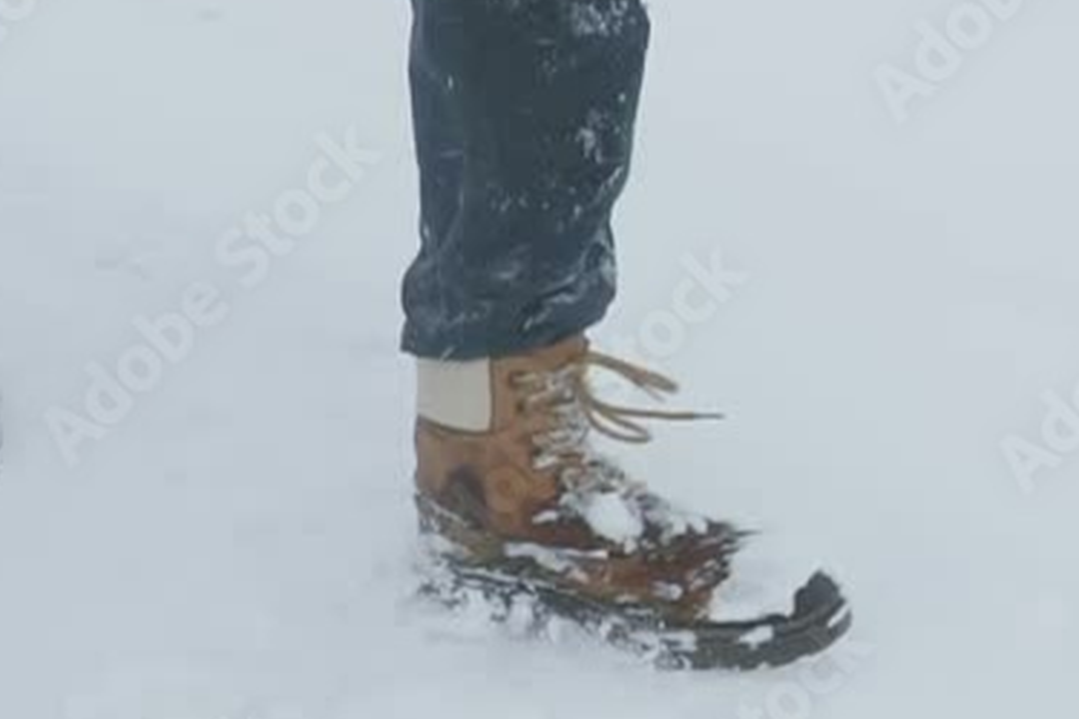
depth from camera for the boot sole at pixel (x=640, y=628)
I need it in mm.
Approximately 1287 millimeters.
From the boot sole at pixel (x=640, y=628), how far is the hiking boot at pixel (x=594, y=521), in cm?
My estimate is 7.3 centimeters.
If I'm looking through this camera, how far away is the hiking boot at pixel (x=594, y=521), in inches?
50.8 inches from the camera.
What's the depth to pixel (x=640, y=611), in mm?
About 1283 millimeters from the camera.
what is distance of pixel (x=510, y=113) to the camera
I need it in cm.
Somewhere near 121.7 centimeters.
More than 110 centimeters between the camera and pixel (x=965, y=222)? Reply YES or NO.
YES
